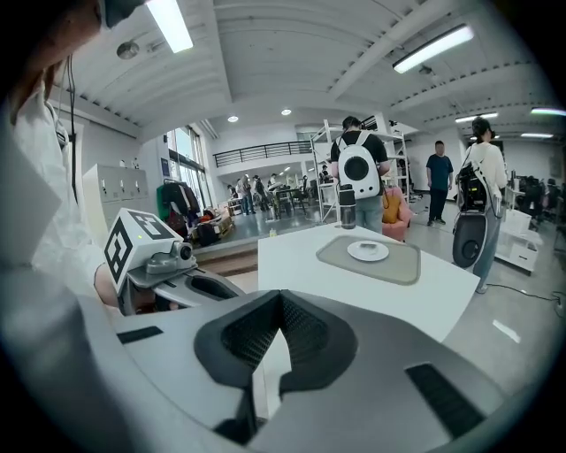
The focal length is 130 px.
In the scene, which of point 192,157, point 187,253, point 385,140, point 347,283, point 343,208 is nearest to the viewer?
point 187,253

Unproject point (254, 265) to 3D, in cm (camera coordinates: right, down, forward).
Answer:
(-40.4, 59.8, 189.4)

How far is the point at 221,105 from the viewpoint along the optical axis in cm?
174.5

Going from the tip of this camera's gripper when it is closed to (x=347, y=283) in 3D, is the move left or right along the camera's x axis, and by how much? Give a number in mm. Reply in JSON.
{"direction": "right", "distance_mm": 195}

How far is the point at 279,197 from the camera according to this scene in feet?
11.429

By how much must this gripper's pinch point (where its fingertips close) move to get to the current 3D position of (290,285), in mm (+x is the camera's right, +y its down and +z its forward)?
(34, 135, 290)

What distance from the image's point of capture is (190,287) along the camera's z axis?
0.133 metres

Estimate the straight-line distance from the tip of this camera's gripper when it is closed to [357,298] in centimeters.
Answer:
29.7

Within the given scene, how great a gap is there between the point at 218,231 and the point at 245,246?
786 mm

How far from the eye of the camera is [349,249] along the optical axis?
50.6cm

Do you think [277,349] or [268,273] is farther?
[268,273]

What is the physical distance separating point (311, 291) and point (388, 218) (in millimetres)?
1728

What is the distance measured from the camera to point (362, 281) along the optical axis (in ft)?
1.097

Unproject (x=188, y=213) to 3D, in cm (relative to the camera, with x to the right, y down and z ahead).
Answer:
(-224.1, -27.8, 284.5)

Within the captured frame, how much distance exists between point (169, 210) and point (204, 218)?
807mm

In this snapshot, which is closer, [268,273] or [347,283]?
[347,283]

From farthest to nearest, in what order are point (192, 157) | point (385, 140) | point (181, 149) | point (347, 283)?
point (192, 157), point (181, 149), point (385, 140), point (347, 283)

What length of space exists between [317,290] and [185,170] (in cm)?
576.5

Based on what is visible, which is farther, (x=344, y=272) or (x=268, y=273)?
(x=268, y=273)

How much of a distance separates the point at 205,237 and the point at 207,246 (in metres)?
0.186

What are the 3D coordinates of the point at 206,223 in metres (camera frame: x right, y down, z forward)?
(-1.515, -0.036, 2.487)

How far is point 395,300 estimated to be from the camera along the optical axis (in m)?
0.238

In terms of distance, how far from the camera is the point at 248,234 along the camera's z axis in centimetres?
286.0

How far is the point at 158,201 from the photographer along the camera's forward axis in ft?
7.332

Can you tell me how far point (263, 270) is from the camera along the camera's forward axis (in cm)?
50.6

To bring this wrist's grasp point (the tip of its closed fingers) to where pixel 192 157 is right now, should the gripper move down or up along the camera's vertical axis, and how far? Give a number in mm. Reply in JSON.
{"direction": "up", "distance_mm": 2932}

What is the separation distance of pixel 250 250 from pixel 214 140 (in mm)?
6586
